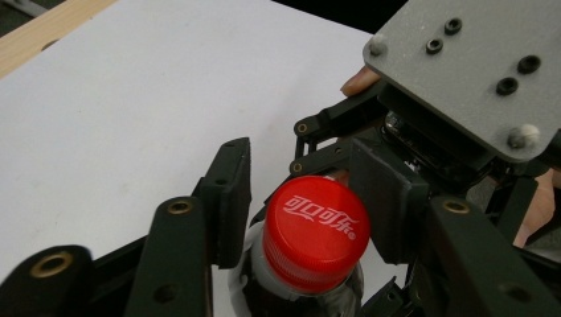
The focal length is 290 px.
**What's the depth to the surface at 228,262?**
Roughly 8.3 cm

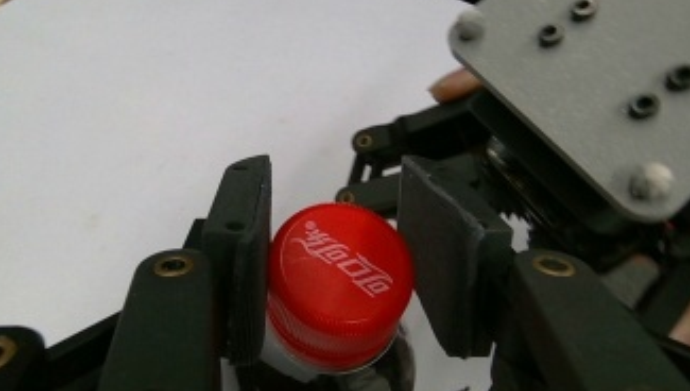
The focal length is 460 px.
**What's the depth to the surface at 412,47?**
Roughly 42.6 cm

